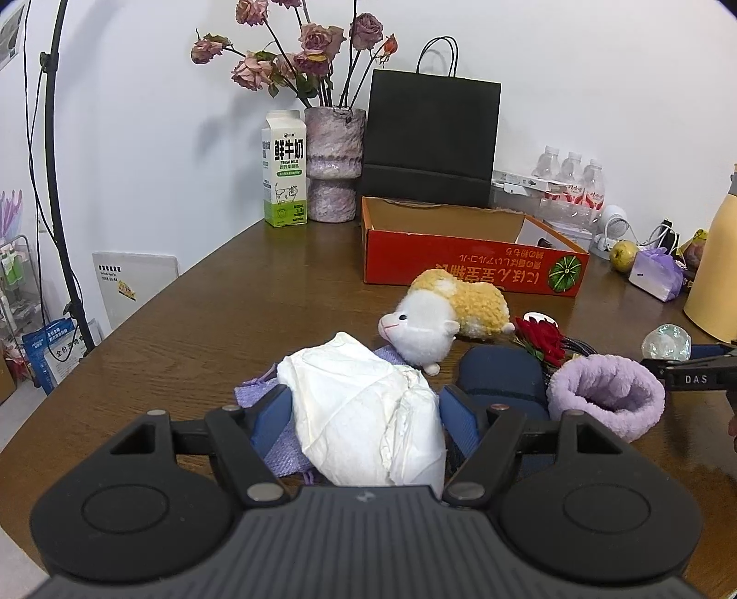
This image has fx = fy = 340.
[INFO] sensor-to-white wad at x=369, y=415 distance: 5.3 inches
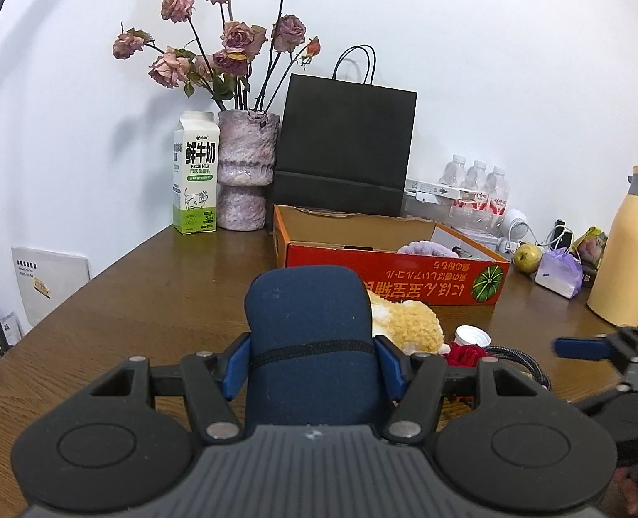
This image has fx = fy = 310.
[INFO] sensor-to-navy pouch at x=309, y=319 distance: 5.6 inches
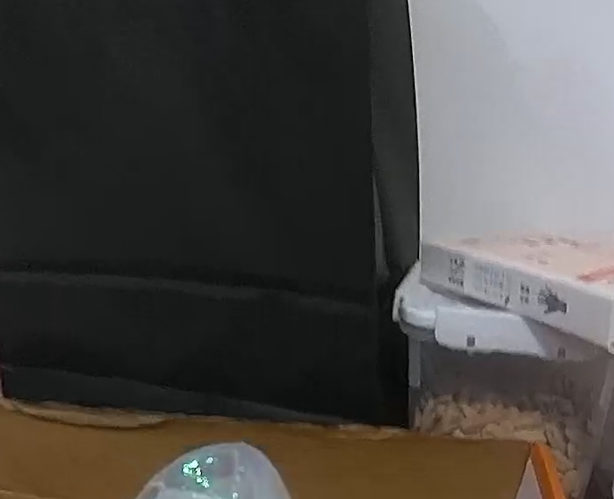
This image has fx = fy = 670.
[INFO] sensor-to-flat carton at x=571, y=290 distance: 10.1 inches
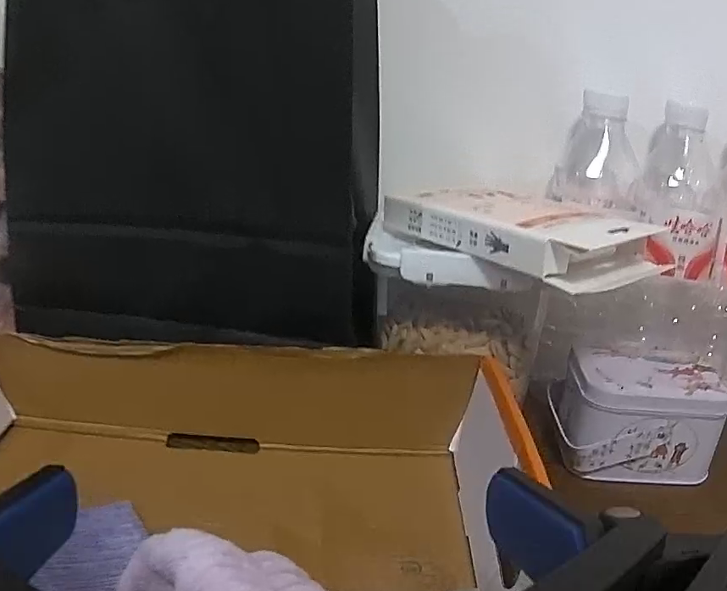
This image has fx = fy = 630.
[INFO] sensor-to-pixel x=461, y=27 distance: 16.4 inches
